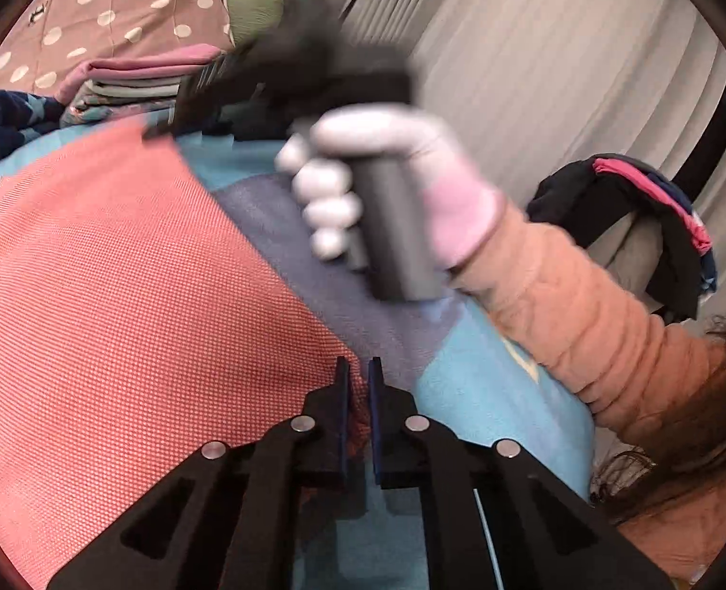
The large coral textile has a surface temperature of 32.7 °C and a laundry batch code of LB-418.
1. Estimate the camera's range to the coral-pink garment at pixel (125, 288). Answer in a sentence.
The distance between the camera and the coral-pink garment at pixel (125, 288) comes out to 8.3 centimetres.
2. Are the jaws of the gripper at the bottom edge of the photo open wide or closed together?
The jaws are nearly closed, with their tips close together.
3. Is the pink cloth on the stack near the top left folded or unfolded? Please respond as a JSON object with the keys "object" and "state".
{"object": "pink cloth", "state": "folded"}
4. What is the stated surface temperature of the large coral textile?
32.7 °C
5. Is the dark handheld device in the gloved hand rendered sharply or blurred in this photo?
The handheld device and the gloved hand appear blurred.
6. What's the distance to the point at (367, 372) from the camera position? Answer in a sentence.
The camera sees the point at (367, 372) at a depth of 12.5 centimetres.
